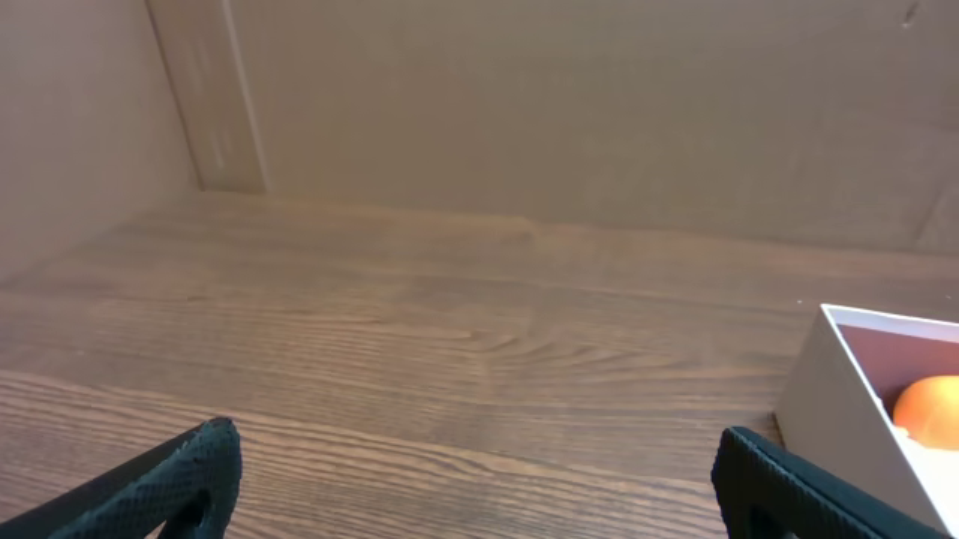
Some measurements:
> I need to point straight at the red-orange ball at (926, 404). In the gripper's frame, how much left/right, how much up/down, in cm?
Move 25.3 centimetres to the right and 11.6 centimetres down.
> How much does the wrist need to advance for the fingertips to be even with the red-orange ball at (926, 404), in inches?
About 5.6 inches, forward only.
